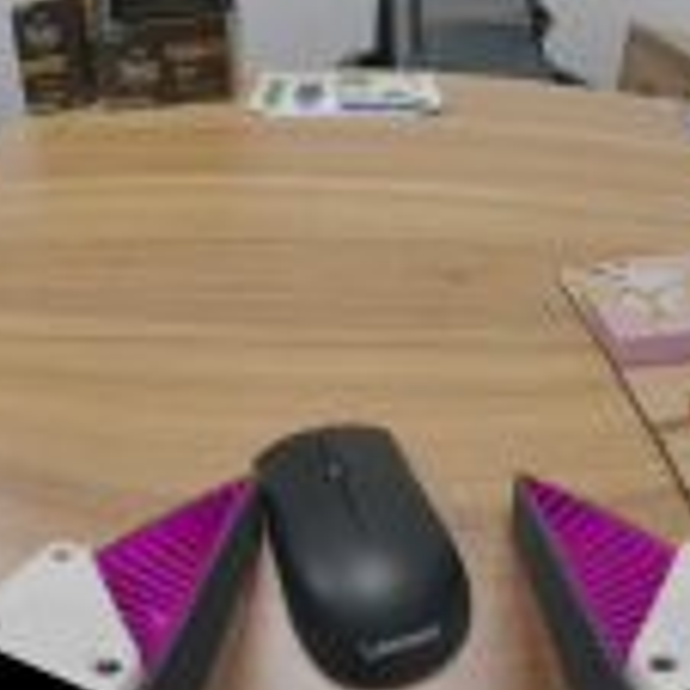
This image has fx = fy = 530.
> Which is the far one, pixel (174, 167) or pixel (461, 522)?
pixel (174, 167)
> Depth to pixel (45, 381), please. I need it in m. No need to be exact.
0.25
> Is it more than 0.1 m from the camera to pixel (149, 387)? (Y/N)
Y.
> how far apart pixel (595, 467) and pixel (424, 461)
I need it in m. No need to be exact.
0.08
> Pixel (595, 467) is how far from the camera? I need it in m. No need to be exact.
0.21
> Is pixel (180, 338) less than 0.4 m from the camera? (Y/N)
Y.
